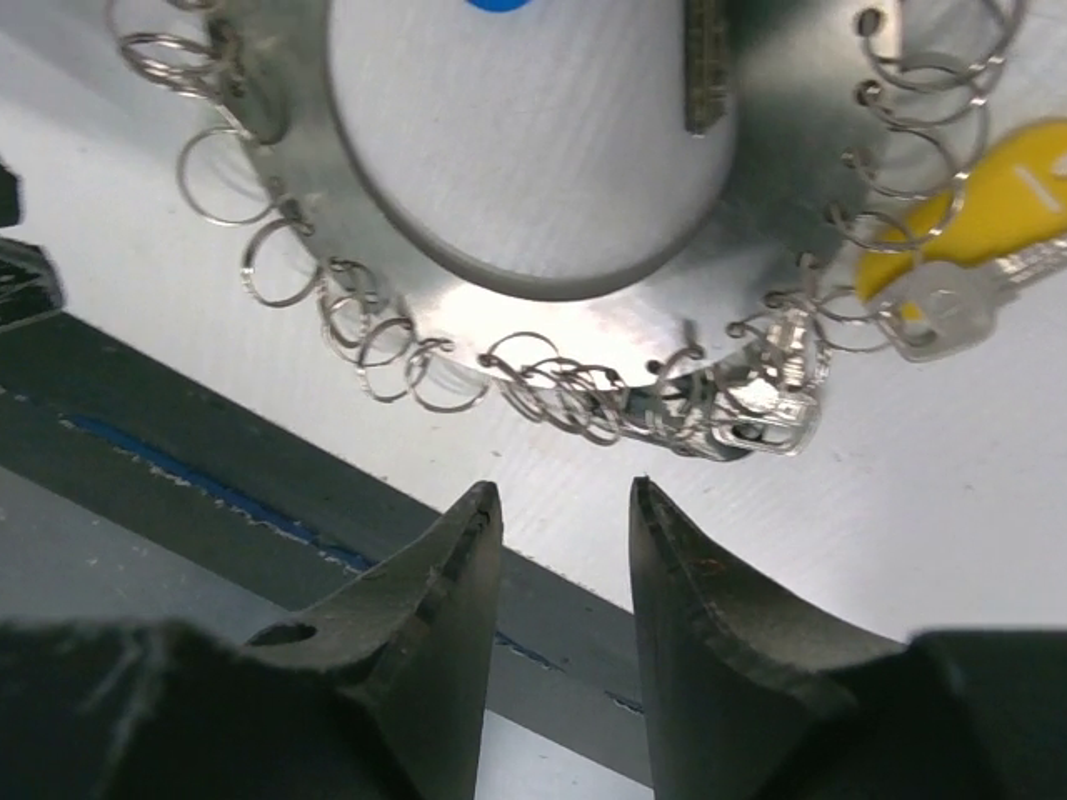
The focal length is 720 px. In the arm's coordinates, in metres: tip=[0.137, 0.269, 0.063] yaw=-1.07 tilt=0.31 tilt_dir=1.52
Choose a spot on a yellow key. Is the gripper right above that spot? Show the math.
Yellow key: pixel (1042, 184)
Where the gripper would land: (611, 364)
Error right in the image ≈ 0.078 m
Error up in the image ≈ 0.058 m
Image right, in the arm's axes = (cos(yaw), sin(yaw)) = (cos(-1.07), sin(-1.07)) = (0.480, -0.877)
Image up, in the arm's axes = (-sin(yaw), cos(yaw)) = (0.877, 0.480)
Move = error right × image right + error up × image up = 0.078 × (0.480, -0.877) + 0.058 × (0.877, 0.480) = (0.088, -0.041) m
Goal = tip + move = (0.137, 0.269) + (0.088, -0.041) = (0.225, 0.228) m
Length of the move = √(0.088² + (-0.041)²) = 0.097 m
Lined up (within 0.02 m)? 0.097 ≥ 0.02, so no
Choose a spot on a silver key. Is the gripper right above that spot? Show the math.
Silver key: pixel (959, 295)
Where the gripper would land: (611, 364)
Error right in the image ≈ 0.072 m
Error up in the image ≈ 0.032 m
Image right, in the arm's axes = (cos(yaw), sin(yaw)) = (cos(-1.07), sin(-1.07)) = (0.480, -0.877)
Image up, in the arm's axes = (-sin(yaw), cos(yaw)) = (0.877, 0.480)
Move = error right × image right + error up × image up = 0.072 × (0.480, -0.877) + 0.032 × (0.877, 0.480) = (0.063, -0.048) m
Goal = tip + move = (0.137, 0.269) + (0.063, -0.048) = (0.200, 0.221) m
Length of the move = √(0.063² + (-0.048)²) = 0.079 m
Lined up (within 0.02 m)? 0.079 ≥ 0.02, so no
